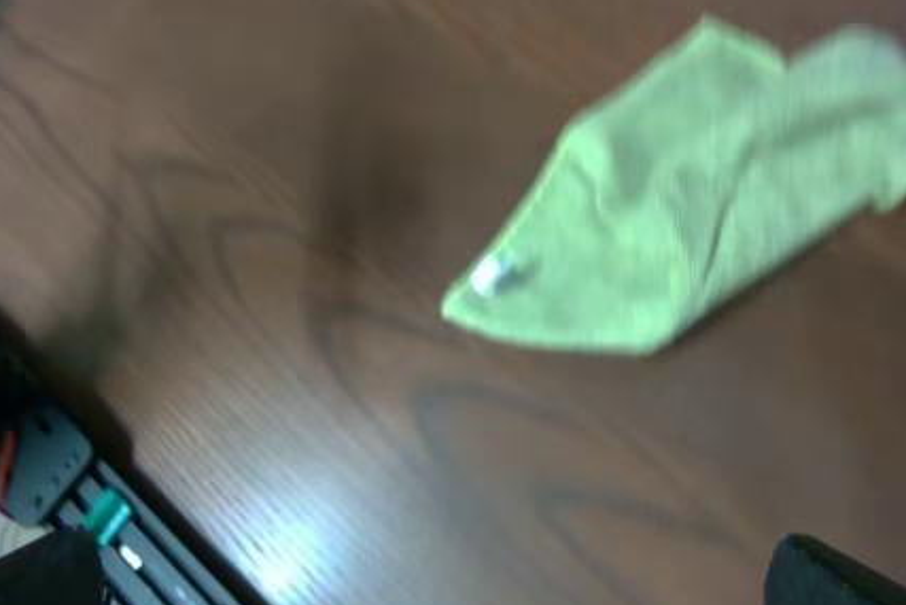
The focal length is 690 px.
The actual length of the duller green cloth is close to 316 millimetres.
Relative to the camera, the duller green cloth sits at a depth of 389 millimetres.
